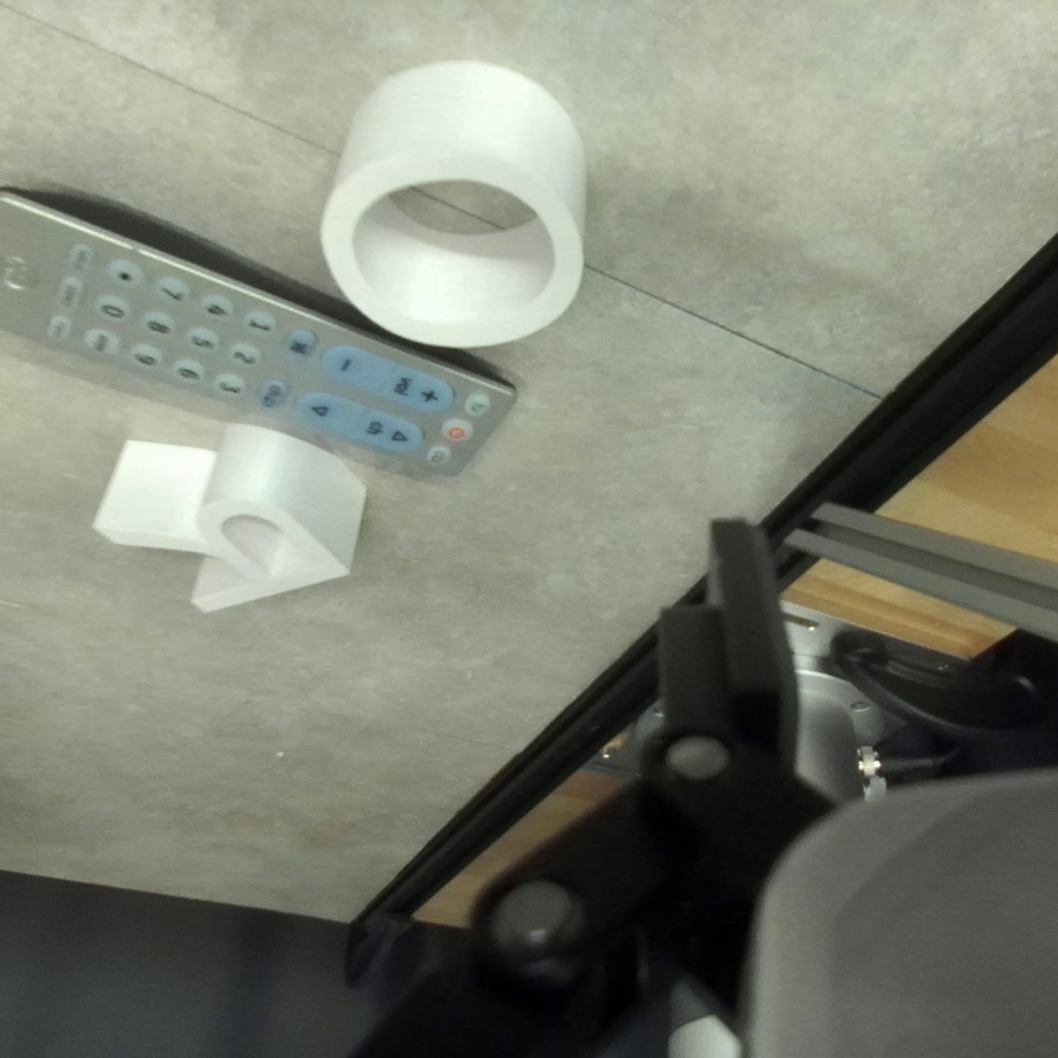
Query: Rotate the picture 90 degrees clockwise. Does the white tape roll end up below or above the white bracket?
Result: below
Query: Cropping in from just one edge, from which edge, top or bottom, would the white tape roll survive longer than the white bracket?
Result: bottom
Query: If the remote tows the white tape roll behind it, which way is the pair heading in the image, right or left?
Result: left
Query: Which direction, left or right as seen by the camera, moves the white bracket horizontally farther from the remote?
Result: right
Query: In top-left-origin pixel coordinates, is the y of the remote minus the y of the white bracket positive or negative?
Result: negative
